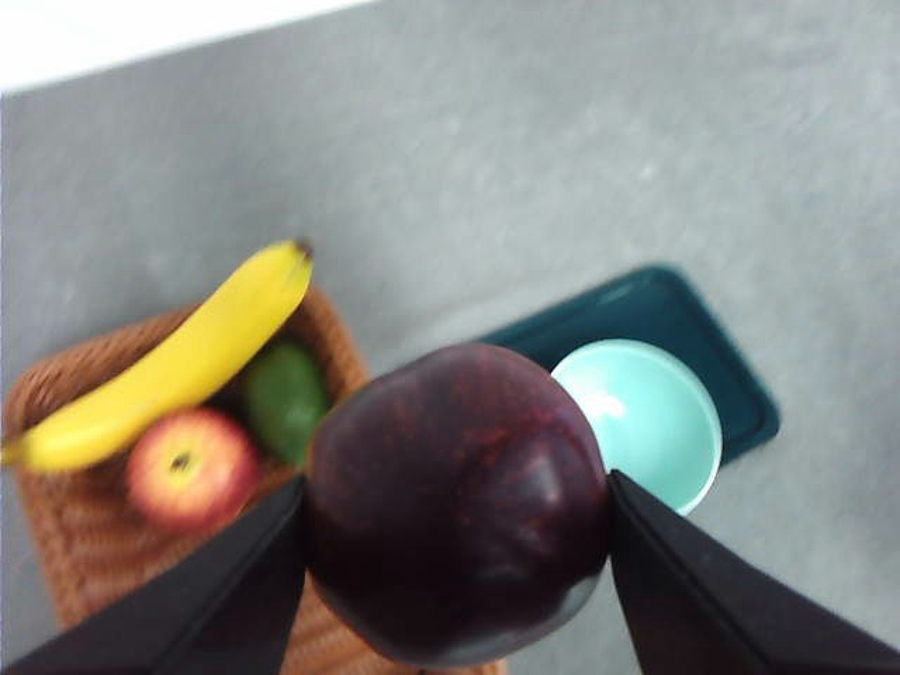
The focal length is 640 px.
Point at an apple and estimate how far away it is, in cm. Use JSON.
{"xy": [191, 474], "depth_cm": 34.8}
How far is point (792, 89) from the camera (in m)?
0.633
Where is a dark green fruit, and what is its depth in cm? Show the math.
Position in the image: (286, 397)
Opposite edges: (262, 445), (304, 350)
Size in the image = sqrt((304 - 262)^2 + (445 - 350)^2) = 104 px
Real size: about 6.3 cm
Depth = focal length * real size / size in the image = 640 * 6.3 / 104 = 38.8 cm
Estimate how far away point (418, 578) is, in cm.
9.5
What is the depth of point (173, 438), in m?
0.354
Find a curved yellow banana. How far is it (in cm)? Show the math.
Position in the image: (248, 308)
Opposite edges: (41, 470), (311, 265)
Size in the image = sqrt((311 - 41)^2 + (470 - 265)^2) = 339 px
Real size: about 18.3 cm
Depth = focal length * real size / size in the image = 640 * 18.3 / 339 = 34.5 cm
